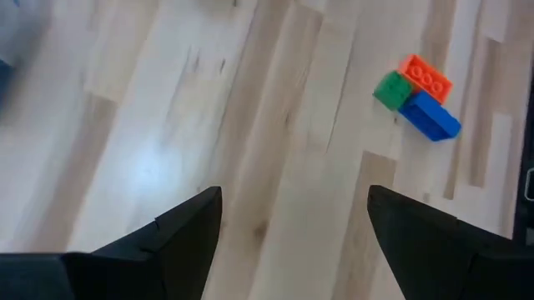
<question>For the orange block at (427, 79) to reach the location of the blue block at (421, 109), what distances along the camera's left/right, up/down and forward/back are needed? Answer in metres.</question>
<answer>Left 0.018m, down 0.039m and back 0.019m</answer>
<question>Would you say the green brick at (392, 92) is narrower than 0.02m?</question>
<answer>No</answer>
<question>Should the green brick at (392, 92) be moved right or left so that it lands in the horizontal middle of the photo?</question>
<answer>Left</answer>
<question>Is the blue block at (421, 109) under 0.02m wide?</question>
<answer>No</answer>
